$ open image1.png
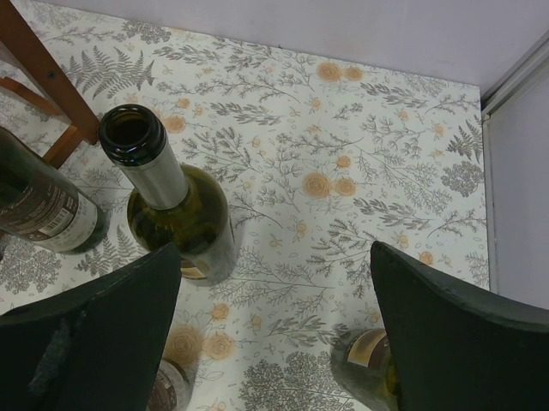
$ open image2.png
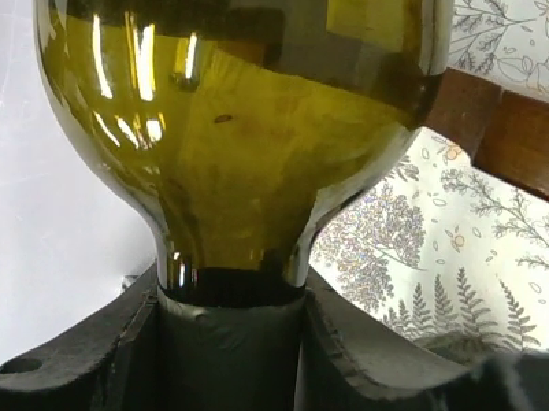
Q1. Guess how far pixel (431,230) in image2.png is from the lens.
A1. 16.0 in.

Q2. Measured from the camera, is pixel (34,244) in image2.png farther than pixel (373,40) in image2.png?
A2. Yes.

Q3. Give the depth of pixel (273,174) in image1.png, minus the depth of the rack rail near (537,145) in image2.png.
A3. 14.9 in.

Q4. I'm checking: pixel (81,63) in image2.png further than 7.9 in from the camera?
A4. No.

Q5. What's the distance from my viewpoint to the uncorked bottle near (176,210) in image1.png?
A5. 8.4 in.

